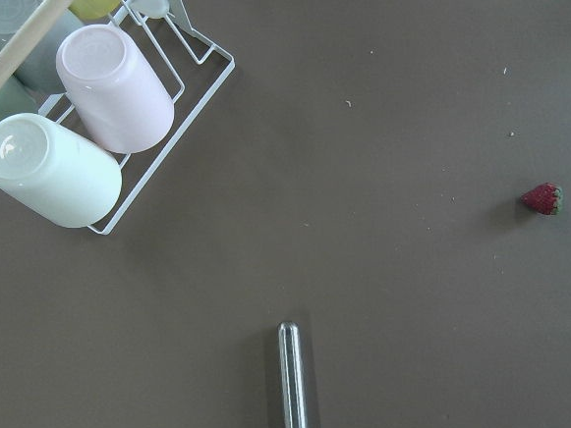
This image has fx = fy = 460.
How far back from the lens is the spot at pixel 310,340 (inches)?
Estimated at 18 in.
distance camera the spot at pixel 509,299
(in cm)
It's 46 cm away.
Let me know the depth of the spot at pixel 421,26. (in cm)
It's about 50 cm away.
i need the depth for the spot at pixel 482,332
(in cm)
Roughly 46 cm from the viewpoint.
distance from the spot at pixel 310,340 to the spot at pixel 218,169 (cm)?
I'd say 20 cm.
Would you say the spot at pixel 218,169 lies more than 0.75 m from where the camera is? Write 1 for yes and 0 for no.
0
